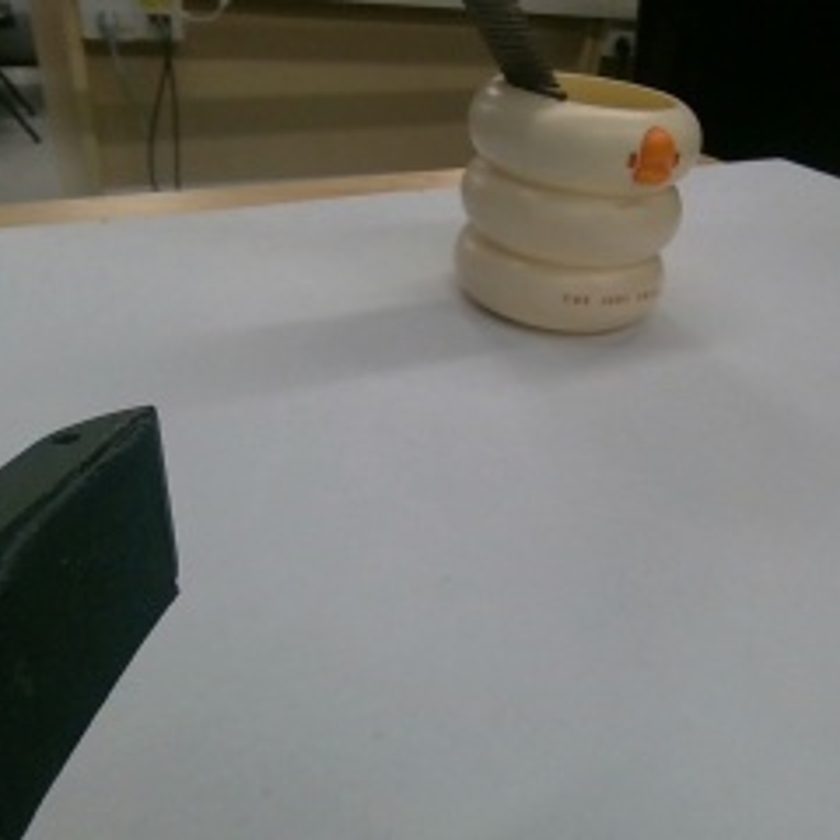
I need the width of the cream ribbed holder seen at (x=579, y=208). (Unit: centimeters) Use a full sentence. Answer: A grasp on the cream ribbed holder seen at (x=579, y=208) requires a jaw opening of about 9.7 cm.
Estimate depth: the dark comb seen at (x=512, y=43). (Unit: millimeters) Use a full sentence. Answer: From the viewpoint of this photo, the dark comb seen at (x=512, y=43) is 303 mm away.
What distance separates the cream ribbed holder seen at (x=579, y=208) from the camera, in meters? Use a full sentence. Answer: The cream ribbed holder seen at (x=579, y=208) has a depth from the camera of 0.319 m.
